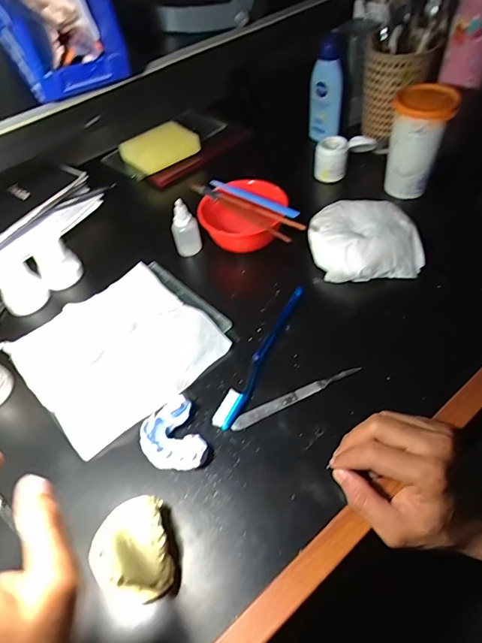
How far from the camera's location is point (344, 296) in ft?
1.711

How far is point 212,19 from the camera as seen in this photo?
1.797 ft

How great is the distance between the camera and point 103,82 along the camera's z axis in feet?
1.532

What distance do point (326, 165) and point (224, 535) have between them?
49.1 cm

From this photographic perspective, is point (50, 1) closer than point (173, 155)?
Yes

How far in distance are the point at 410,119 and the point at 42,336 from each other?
48.7 cm

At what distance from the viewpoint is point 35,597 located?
0.716 feet

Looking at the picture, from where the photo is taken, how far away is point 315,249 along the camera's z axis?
20.07 inches

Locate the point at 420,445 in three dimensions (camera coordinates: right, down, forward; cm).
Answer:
(13.6, 9.4, 32.0)

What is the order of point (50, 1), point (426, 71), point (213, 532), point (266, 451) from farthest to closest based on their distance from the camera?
point (426, 71) → point (50, 1) → point (266, 451) → point (213, 532)

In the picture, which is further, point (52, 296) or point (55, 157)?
point (55, 157)

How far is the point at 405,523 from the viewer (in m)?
0.316

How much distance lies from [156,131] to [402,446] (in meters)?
0.586

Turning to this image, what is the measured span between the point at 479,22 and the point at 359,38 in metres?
0.158

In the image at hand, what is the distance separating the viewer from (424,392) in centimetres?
80.9

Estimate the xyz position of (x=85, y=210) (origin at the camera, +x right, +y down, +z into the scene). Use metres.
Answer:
(-0.227, -0.162, 0.618)

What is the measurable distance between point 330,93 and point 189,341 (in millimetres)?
443

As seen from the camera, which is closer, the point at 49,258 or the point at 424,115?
the point at 424,115

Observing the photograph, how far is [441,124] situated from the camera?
0.480 m

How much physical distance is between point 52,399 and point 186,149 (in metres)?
0.445

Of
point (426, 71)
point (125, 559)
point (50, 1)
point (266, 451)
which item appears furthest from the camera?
point (426, 71)

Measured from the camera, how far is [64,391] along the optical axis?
427mm

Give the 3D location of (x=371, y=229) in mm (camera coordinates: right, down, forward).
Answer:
(153, -108, 497)
